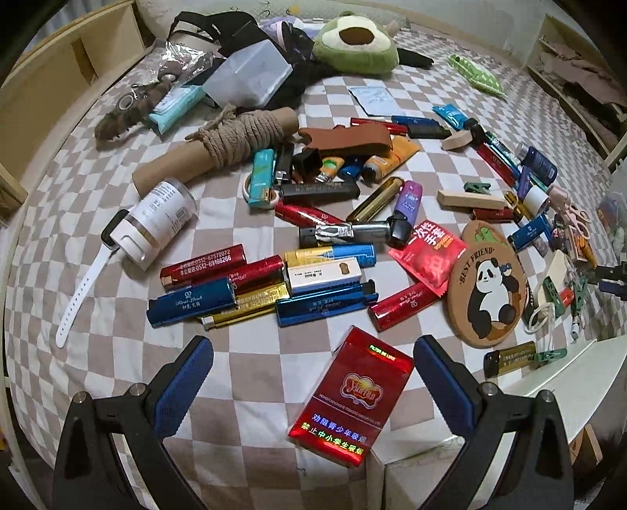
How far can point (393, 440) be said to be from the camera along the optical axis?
130 mm

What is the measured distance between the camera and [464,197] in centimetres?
22.2

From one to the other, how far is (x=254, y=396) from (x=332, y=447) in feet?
0.221

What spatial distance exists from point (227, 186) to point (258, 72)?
0.171 meters

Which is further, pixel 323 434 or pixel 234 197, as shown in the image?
pixel 234 197

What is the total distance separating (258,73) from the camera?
0.764ft

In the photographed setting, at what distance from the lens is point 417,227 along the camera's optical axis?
0.224m

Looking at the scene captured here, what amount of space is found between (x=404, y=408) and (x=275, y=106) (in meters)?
0.372

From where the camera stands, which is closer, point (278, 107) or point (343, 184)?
point (343, 184)

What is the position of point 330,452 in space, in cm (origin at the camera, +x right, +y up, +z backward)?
(1.2, -11.9, -12.3)

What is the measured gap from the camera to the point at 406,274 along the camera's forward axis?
207 mm

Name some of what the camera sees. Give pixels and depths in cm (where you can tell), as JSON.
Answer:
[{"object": "rope-wrapped cardboard tube", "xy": [220, 145]}, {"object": "white jar", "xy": [157, 224], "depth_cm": 17.1}, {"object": "round panda coaster", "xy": [488, 292], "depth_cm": 17.3}, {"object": "avocado plush", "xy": [353, 43]}, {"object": "red cigarette pack", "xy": [351, 396], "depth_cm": 14.0}, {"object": "clear plastic box", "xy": [251, 75]}]

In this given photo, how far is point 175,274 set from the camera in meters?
0.182

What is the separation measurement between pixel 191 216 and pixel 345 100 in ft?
0.962

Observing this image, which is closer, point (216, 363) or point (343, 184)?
point (216, 363)

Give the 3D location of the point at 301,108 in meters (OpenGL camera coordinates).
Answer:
(-0.014, 0.235, -0.297)

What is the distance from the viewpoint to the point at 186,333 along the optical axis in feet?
0.561

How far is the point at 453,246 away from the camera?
20.0 centimetres
